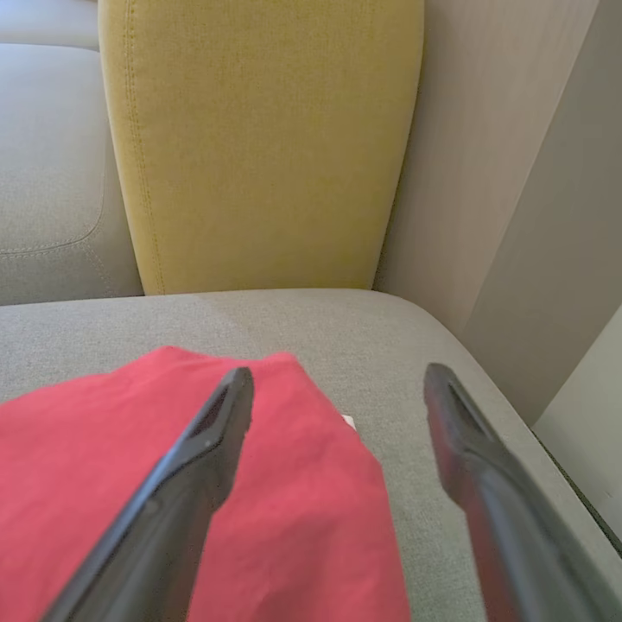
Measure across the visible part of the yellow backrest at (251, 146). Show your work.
Physical span: about 29.6 cm
Endpoints: (115, 146), (404, 146)
Apparent span = 404 - 115 = 289 px
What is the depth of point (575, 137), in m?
0.342
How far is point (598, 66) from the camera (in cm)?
30.7
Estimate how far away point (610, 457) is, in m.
0.560
